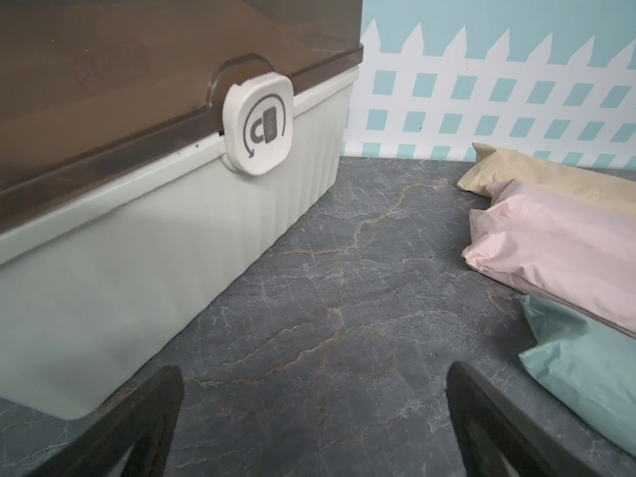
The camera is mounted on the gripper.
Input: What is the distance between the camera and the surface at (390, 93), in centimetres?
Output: about 39.8 cm
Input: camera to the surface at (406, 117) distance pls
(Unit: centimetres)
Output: about 42.3 cm
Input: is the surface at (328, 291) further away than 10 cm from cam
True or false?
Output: true
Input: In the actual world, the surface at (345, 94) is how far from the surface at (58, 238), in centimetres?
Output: about 23.3 cm
